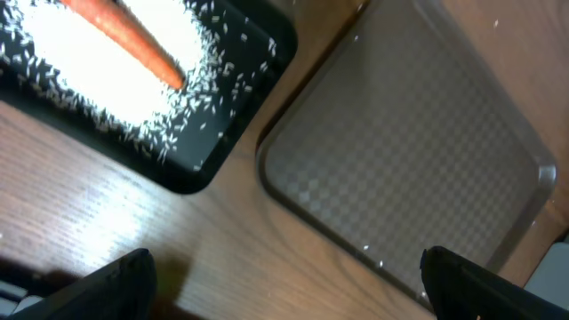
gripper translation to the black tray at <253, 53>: left 0.033 m, up 0.041 m, forward 0.237 m
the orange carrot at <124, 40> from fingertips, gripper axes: left 0.133 m, up 0.057 m, forward 0.184 m
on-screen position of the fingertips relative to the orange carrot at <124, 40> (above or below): below
